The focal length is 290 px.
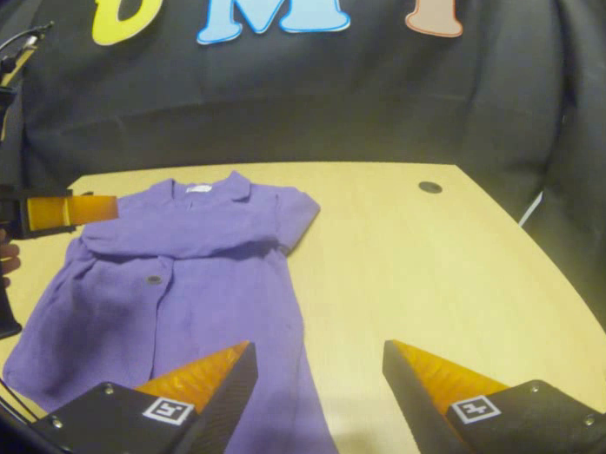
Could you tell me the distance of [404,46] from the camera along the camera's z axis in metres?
0.440

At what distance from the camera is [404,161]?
2.044ft

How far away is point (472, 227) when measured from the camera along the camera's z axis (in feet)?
1.306

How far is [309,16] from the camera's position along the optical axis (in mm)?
410

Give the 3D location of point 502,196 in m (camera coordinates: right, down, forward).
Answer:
(0.503, -0.085, 0.572)

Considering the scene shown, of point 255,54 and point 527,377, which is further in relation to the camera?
point 255,54

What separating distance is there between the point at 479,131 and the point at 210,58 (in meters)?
0.649

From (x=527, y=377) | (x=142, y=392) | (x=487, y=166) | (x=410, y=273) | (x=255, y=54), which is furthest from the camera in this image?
(x=487, y=166)

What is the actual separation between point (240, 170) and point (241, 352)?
0.535 meters

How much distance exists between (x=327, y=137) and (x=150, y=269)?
18.63 inches

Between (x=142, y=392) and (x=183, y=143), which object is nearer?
(x=142, y=392)

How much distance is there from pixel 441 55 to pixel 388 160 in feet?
1.035

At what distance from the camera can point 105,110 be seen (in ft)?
1.861

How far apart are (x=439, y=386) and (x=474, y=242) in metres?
0.352

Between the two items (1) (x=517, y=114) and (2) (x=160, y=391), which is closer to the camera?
(2) (x=160, y=391)

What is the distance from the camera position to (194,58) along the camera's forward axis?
0.492m

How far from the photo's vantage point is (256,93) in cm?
53.6

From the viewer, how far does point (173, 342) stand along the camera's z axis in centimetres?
23.9

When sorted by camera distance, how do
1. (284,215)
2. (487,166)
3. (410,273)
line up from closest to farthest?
(410,273)
(284,215)
(487,166)

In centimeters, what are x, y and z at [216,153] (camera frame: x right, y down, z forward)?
(-21.2, -20.1, 63.6)

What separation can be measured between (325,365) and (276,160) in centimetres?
52.8

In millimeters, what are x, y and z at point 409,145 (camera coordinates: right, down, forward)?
(246, -217, 594)

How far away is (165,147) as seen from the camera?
632 millimetres
